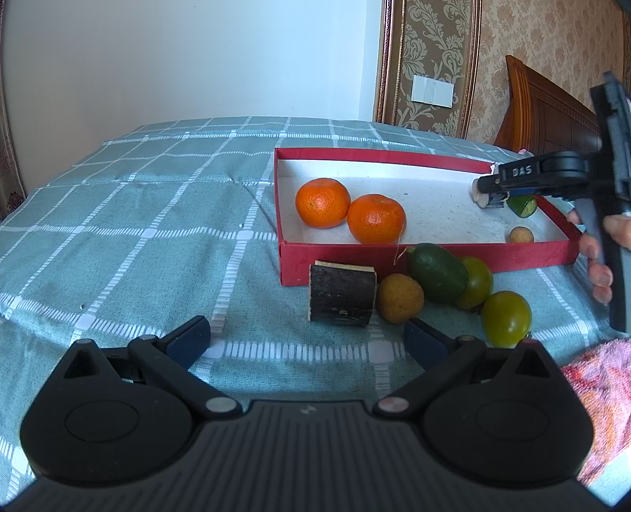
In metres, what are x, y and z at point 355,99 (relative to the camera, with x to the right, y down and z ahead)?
(0.154, -0.482, 0.849)

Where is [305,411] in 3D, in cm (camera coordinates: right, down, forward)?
(0.0, 3.7, 5.9)

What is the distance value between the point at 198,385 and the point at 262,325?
0.297 feet

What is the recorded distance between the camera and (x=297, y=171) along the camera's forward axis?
1.060 feet

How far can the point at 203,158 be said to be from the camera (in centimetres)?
37.7

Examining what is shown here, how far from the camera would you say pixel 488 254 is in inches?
7.27

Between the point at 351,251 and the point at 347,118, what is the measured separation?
83.9 centimetres

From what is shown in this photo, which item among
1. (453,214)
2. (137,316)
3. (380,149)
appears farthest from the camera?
(380,149)

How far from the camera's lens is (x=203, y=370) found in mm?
132

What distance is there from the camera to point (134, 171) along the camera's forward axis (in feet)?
1.118

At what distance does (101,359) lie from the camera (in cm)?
7.0

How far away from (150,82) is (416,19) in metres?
0.815

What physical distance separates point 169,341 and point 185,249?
0.123m

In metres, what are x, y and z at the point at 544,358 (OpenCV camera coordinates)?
(0.076, 0.035, 0.066)

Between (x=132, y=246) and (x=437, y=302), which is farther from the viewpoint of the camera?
(x=132, y=246)

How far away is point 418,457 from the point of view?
0.042 meters

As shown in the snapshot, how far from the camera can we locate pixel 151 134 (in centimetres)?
49.2

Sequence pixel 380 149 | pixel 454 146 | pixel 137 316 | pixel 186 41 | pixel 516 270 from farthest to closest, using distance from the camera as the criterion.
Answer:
pixel 186 41 → pixel 454 146 → pixel 380 149 → pixel 516 270 → pixel 137 316

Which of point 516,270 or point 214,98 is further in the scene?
point 214,98

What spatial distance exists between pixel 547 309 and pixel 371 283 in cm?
16.2

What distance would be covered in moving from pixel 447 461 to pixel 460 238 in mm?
240

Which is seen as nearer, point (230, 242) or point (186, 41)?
point (230, 242)

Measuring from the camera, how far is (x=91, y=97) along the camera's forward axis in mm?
613
